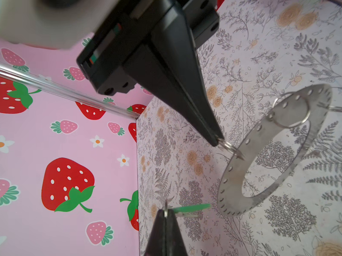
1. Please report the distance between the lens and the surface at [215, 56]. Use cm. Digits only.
44.1
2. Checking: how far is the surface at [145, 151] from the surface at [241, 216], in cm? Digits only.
45.9
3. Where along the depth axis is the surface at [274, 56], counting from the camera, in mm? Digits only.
306
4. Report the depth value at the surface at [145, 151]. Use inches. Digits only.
25.6
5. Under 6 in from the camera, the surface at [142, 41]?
Yes
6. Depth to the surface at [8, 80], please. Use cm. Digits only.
56.7
